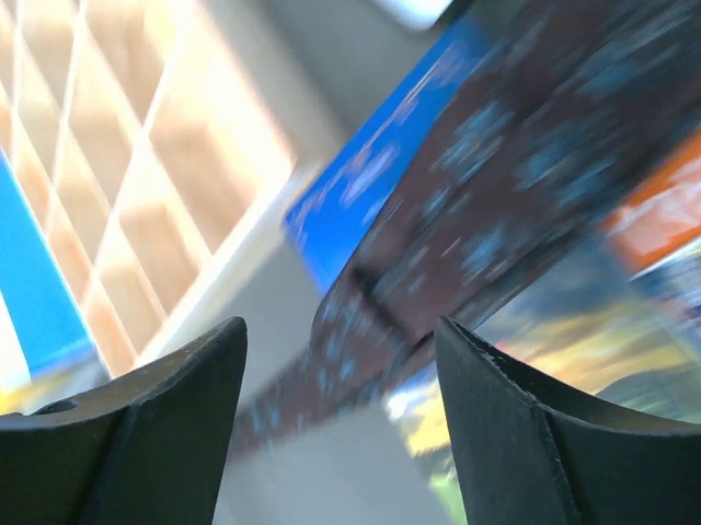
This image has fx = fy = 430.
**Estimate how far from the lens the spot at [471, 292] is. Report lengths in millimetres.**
170

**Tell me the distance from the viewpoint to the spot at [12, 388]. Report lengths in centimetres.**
67.3

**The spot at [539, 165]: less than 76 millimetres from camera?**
No.

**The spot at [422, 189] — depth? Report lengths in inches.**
6.9

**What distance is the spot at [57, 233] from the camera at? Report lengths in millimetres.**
538

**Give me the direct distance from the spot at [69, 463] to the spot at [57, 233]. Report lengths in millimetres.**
594

